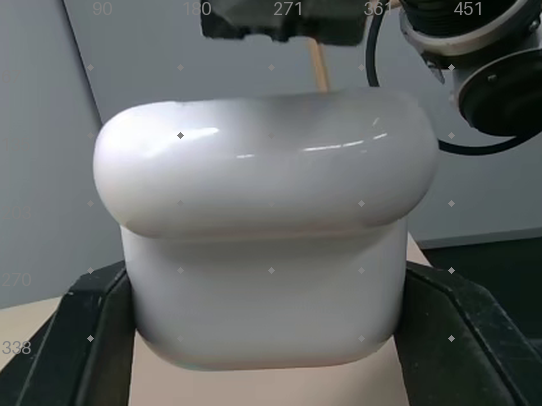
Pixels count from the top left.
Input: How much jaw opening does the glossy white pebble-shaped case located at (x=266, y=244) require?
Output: 4.6 centimetres
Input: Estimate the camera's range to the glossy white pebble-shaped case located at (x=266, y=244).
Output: 8.0 centimetres
